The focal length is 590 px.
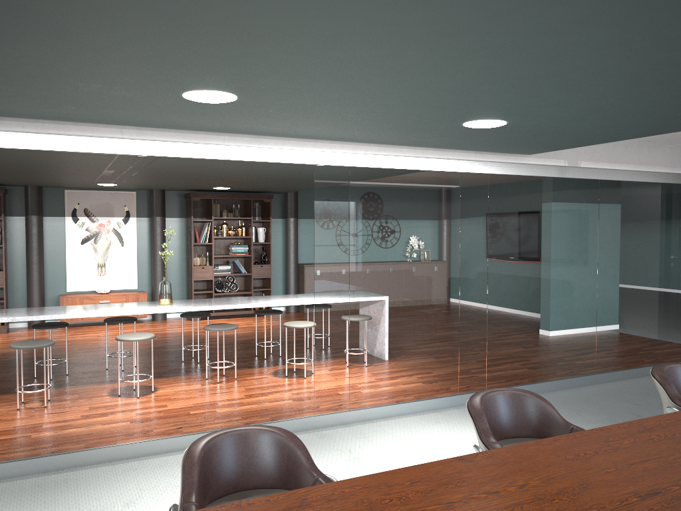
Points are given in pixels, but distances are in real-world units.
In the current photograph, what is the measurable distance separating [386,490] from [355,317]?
2.71 m

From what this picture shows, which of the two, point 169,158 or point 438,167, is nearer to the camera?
point 438,167

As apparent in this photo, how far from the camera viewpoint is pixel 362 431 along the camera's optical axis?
4160mm

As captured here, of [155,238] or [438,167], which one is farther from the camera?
[155,238]

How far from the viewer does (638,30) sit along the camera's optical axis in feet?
5.91

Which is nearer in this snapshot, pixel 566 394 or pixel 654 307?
pixel 566 394

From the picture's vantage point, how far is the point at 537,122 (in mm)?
3365

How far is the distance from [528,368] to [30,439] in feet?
12.7

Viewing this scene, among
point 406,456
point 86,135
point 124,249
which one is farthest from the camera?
point 124,249

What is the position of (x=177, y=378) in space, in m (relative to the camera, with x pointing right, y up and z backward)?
(-1.56, -1.17, -5.64)

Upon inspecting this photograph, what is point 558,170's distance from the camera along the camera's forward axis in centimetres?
511

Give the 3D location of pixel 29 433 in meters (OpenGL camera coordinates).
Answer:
(-2.17, -1.24, -4.12)

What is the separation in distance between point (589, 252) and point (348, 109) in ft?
10.9

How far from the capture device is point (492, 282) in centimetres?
487

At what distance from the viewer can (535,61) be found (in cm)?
214

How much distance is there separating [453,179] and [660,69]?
8.00 feet

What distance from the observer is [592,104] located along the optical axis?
286cm

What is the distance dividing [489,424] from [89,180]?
6.53 m

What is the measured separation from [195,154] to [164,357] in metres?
3.46

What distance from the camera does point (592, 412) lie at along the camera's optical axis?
181 inches

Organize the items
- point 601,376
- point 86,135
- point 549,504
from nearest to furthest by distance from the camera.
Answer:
point 549,504, point 86,135, point 601,376

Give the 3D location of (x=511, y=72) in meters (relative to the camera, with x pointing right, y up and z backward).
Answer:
(0.66, 0.71, -2.28)

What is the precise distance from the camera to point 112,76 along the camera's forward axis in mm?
2357
